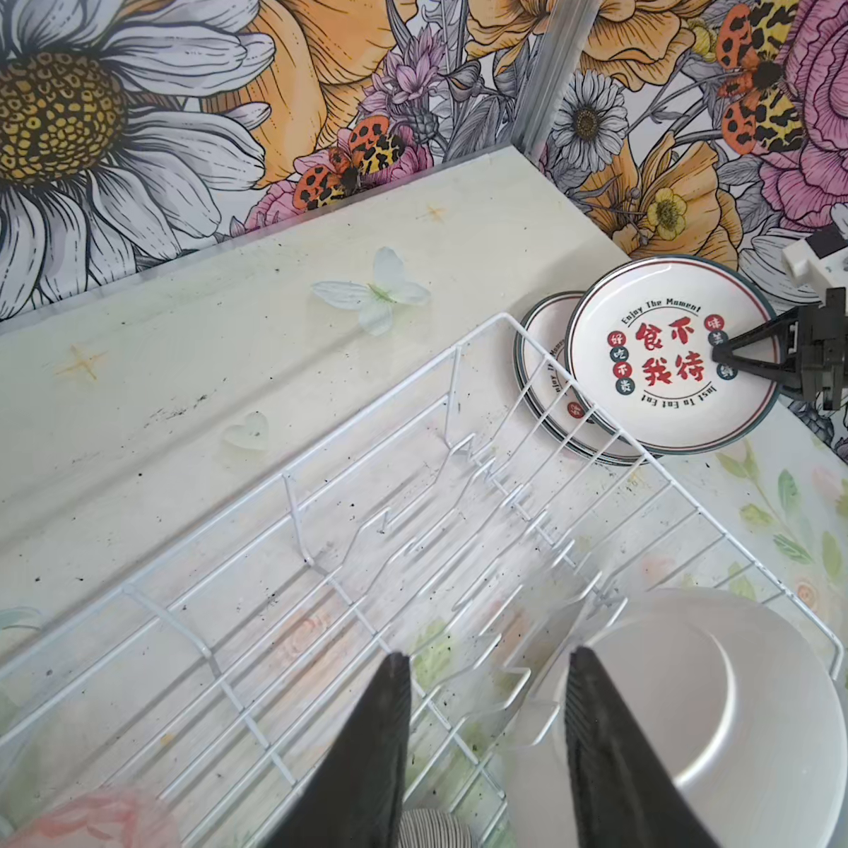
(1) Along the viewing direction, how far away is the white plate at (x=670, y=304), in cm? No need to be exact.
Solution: 50 centimeters.
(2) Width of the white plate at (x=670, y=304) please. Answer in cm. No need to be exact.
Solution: 20 centimeters.
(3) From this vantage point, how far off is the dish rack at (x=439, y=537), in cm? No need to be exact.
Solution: 39 centimeters.
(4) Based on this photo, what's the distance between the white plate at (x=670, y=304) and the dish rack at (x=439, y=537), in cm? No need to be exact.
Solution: 32 centimeters.
